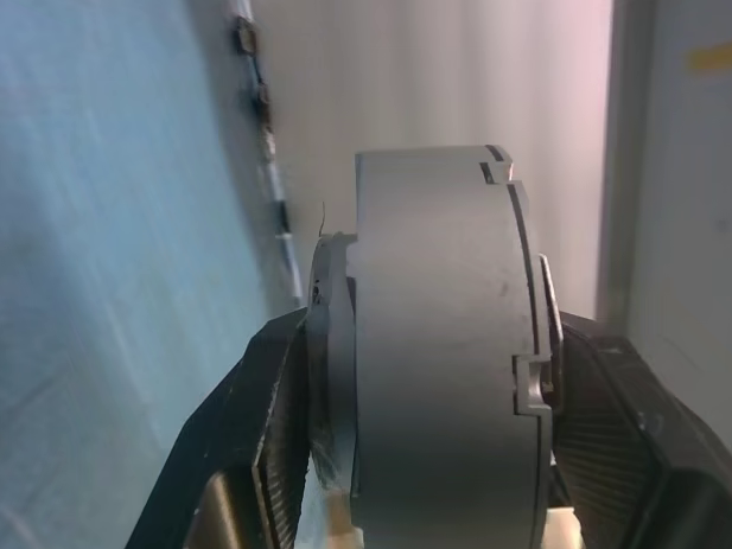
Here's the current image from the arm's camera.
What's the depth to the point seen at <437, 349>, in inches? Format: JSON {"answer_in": 3.0}
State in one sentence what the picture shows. The picture shows a close-up of a grey object between the dark fingers of a gripper, with blurred blue and pale surfaces behind it.
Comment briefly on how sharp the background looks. It is blurry and out of focus.
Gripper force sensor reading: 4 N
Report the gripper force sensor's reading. 4 N
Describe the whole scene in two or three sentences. A smooth grey object with rounded edges and notches along its side fills the middle of the view, between dark ribbed gripper fingers. Behind it, a blurry blue surface lies on the left and pale, whitish surfaces are on the right. A small yellow-orange patch shows near the top right corner.
